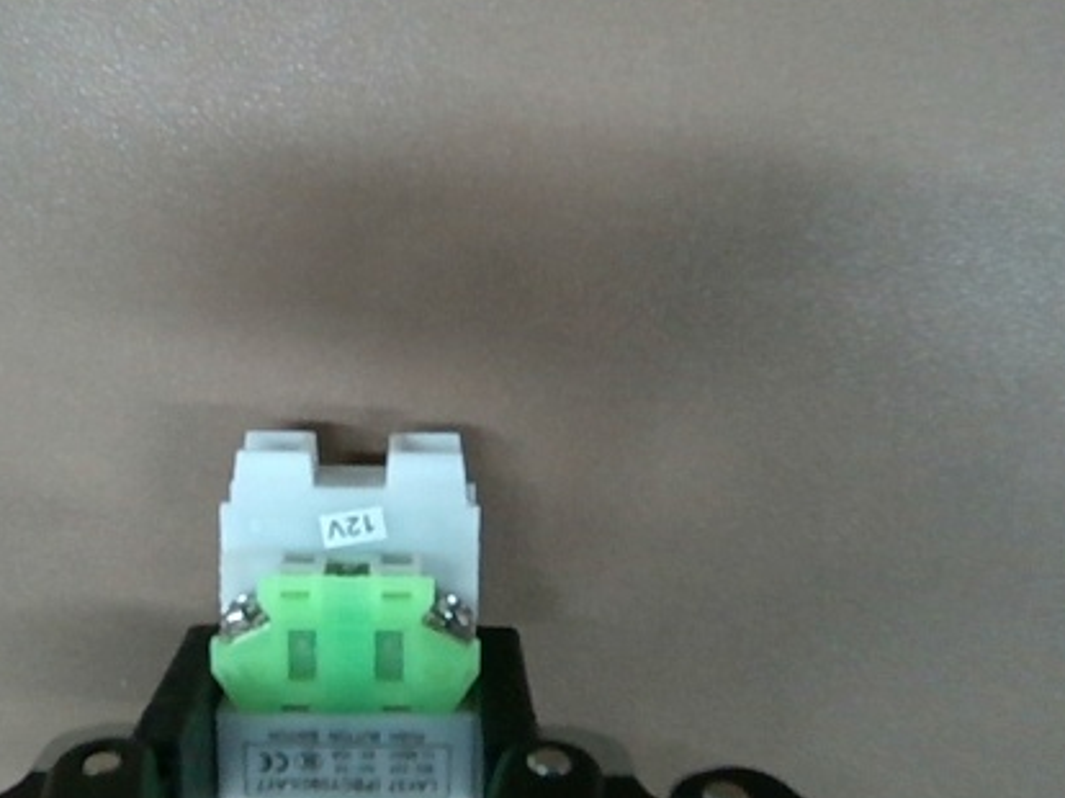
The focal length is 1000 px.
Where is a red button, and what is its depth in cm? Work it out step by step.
Position in the image: (348, 680)
Opposite edges: (225, 689), (464, 689)
Apparent size = 464 - 225 = 239 px
Physical size ≈ 3.3 cm
Depth = focal length × physical size / apparent size = 1000 × 3.3 / 239 = 13.8 cm
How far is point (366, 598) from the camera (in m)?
0.136
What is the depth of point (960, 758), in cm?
17.2
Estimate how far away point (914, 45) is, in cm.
15.1
